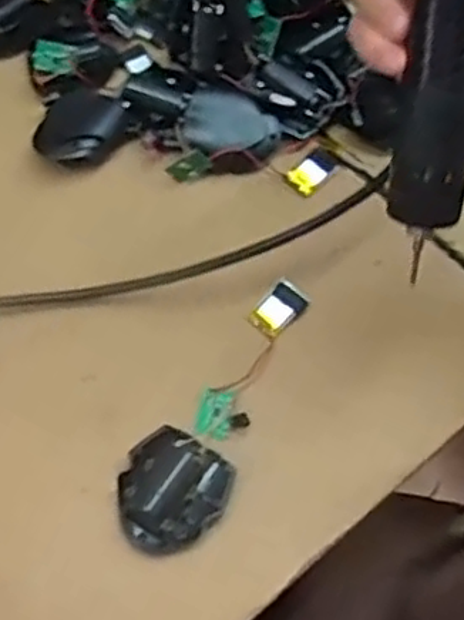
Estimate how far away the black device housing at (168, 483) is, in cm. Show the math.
Edges: (166, 426), (166, 556)
Physical size ≈ 6.6 cm
Size in the image = 556 − 426 = 130 px
Focal length ≈ 850 px
Depth = focal length × physical size ÷ size in the image = 850 × 6.6 ÷ 130 = 43.2 cm
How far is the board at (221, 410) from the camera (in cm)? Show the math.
Edges: (193, 423), (250, 423)
Physical size ≈ 3.1 cm
Size in the image = 250 − 193 = 57 px
Depth = focal length × physical size ÷ size in the image = 850 × 3.1 ÷ 57 = 46.2 cm
